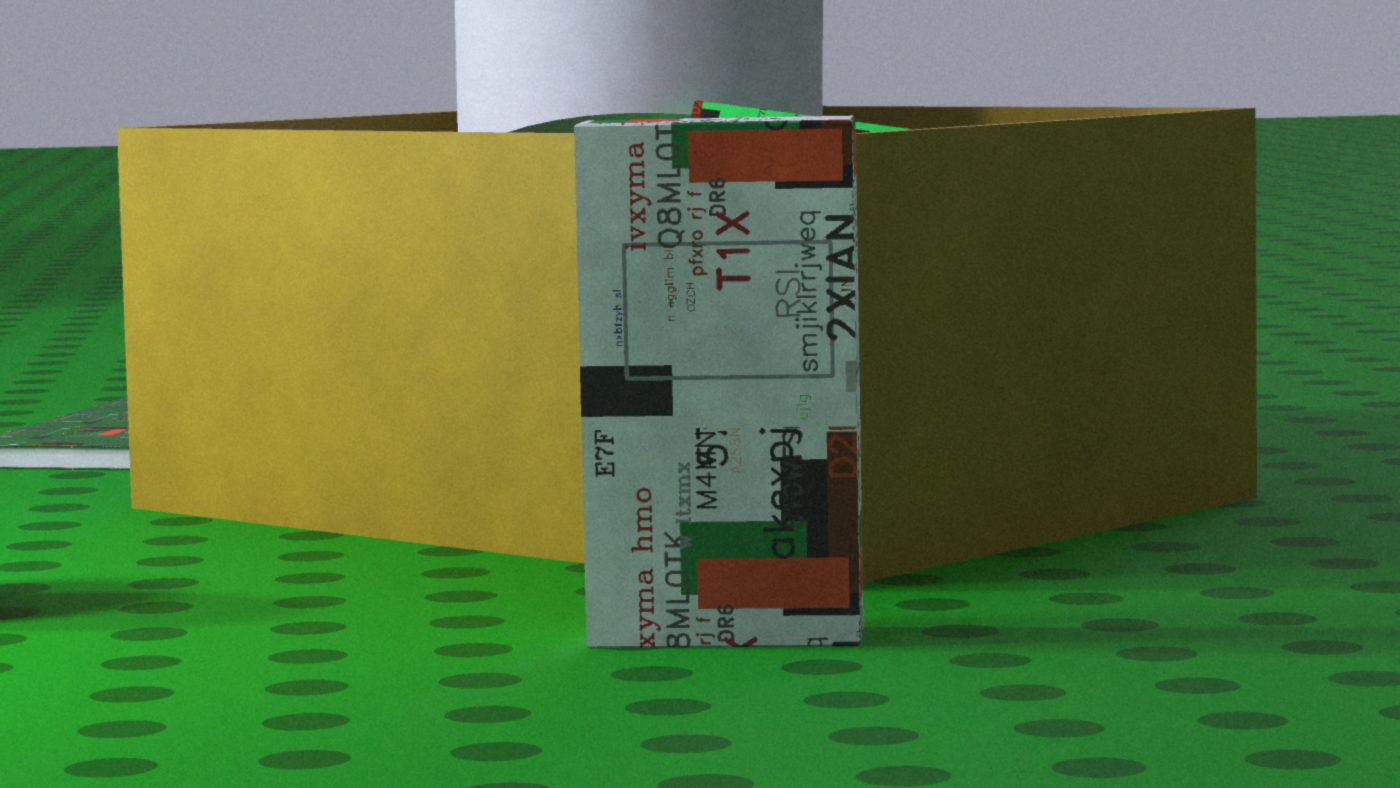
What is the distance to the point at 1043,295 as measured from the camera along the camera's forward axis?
4.696 ft

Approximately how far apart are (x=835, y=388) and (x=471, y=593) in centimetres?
20.5

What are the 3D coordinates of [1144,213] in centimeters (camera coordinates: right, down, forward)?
(18.5, -7.5, 148.1)

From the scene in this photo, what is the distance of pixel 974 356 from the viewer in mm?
1400

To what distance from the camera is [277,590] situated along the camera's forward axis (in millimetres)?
1364

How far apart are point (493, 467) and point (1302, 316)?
1095mm

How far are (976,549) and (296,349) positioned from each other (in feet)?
1.022

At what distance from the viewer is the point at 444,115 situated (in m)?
1.724

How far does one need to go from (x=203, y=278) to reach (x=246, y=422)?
0.218ft

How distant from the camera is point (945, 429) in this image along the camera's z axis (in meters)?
1.388

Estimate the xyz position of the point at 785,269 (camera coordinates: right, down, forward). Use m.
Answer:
(0.029, -0.042, 1.208)

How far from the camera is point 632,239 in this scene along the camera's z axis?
3.972 feet

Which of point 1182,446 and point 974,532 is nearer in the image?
point 974,532

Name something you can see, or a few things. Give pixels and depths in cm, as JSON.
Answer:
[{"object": "box", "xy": [720, 381], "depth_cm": 121.4}]

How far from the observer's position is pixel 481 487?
1.450 metres

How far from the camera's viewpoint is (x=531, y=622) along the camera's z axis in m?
1.282

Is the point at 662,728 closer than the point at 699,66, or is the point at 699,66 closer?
the point at 662,728

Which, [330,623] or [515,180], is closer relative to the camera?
[330,623]
